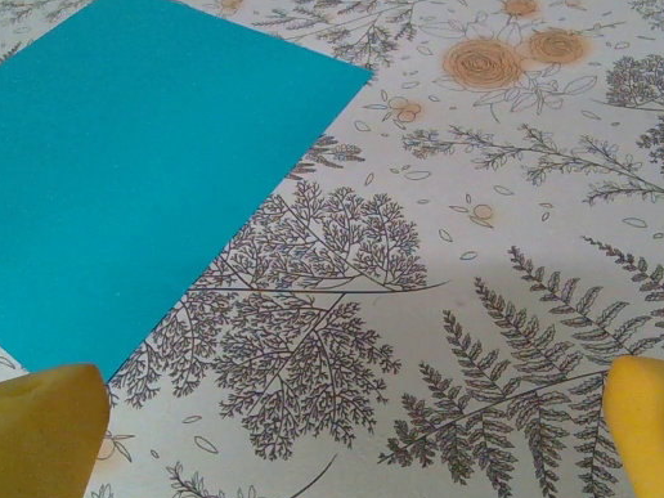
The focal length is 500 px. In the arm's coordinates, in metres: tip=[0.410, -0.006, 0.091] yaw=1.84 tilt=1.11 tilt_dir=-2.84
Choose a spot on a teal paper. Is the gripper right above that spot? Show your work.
Teal paper: at (107, 158)
Where the gripper would land: (371, 466)
Offset right in the picture ≈ -0.119 m
Offset up in the picture ≈ 0.131 m
Picture right, in the arm's axes = (cos(yaw), sin(yaw)) = (cos(1.84), sin(1.84)) = (-0.266, 0.964)
Picture up, in the arm's axes = (-sin(yaw), cos(yaw)) = (-0.964, -0.266)
Move = offset right · picture right + offset up · picture up = -0.119 · (-0.266, 0.964) + 0.131 · (-0.964, -0.266) = (-0.095, -0.150) m
Target = tip + move = (0.410, -0.006) + (-0.095, -0.150) = (0.315, -0.156) m
Length of the move = √((-0.095)² + (-0.150)²) = 0.178 m
Lined up (within 0.02 m)? 0.178 ≥ 0.02, so no
